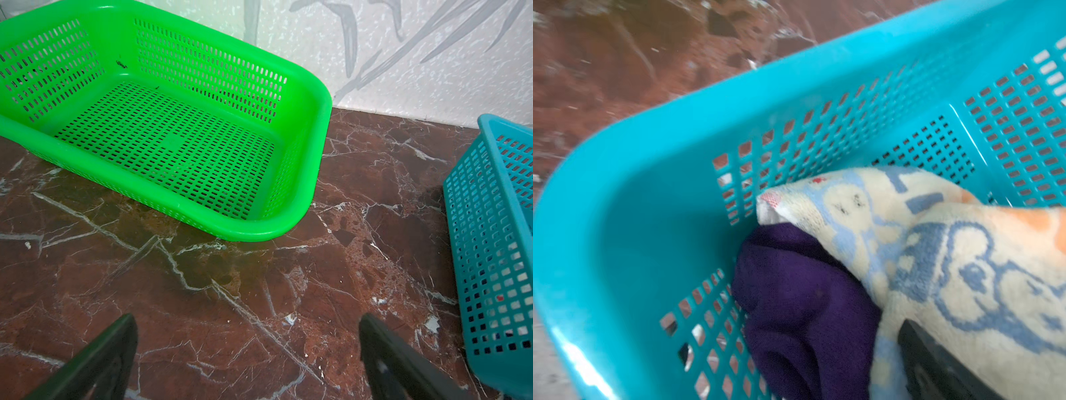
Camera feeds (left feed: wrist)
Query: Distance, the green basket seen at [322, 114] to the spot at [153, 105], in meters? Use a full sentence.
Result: The segment joining the green basket seen at [322, 114] and the spot at [153, 105] has a length of 0.259 meters.
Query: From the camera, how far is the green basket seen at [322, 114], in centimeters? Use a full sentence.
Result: The distance between the lens and the green basket seen at [322, 114] is 27.5 centimeters.
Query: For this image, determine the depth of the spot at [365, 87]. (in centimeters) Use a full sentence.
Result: The spot at [365, 87] has a depth from the camera of 48.7 centimeters.
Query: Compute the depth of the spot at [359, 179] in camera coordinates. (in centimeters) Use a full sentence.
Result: The distance from the camera to the spot at [359, 179] is 38.0 centimeters.
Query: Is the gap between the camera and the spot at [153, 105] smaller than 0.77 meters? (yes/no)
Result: yes
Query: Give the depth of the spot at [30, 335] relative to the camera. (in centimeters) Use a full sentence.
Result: The z-distance from the camera to the spot at [30, 335] is 17.8 centimeters.
